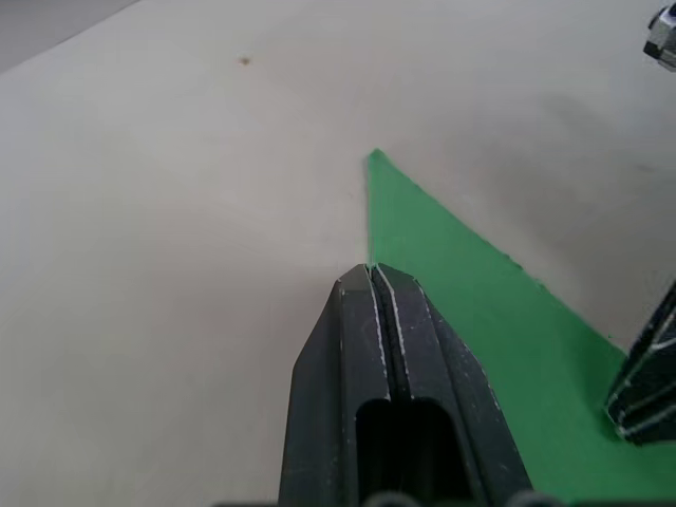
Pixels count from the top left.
The 3D distance between pixel (592, 293) and pixel (416, 200) comes to 5.0 centimetres.
The image puts pixel (414, 203) at a depth of 11.6 centimetres.
For pixel (592, 359) versus pixel (416, 200), the deeper object is pixel (416, 200).
Relative to the camera, pixel (562, 354) sits at a depth of 9.3 centimetres.
